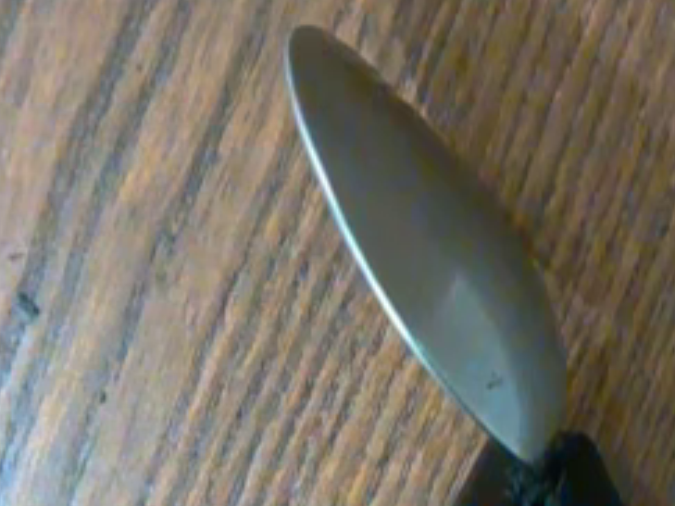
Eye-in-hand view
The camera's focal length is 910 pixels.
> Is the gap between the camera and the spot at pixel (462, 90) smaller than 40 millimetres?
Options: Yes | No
No
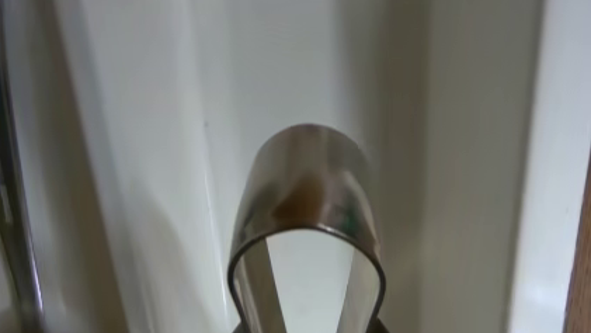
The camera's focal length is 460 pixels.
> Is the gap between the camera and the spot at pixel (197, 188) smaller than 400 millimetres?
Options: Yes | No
Yes
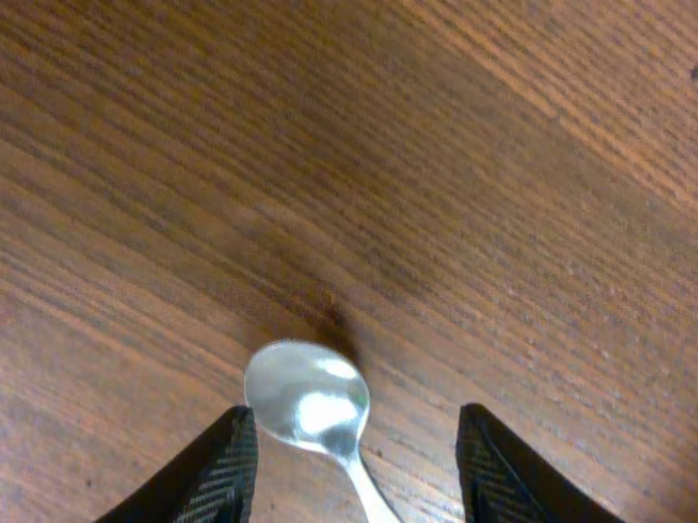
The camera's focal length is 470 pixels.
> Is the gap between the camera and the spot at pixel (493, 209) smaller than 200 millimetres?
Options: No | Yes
Yes
